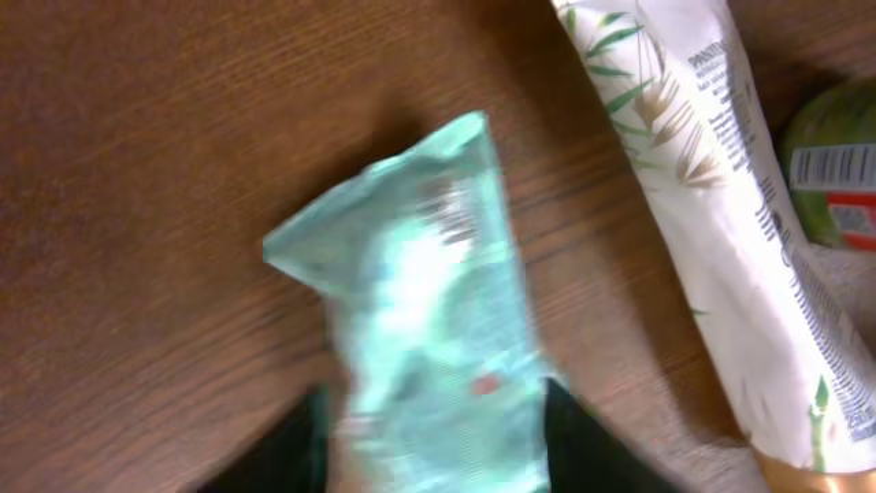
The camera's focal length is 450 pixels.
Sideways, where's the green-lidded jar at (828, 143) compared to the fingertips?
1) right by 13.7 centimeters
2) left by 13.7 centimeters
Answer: 1
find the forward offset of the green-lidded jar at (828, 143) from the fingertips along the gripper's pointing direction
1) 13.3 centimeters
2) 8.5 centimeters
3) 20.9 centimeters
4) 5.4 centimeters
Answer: 2
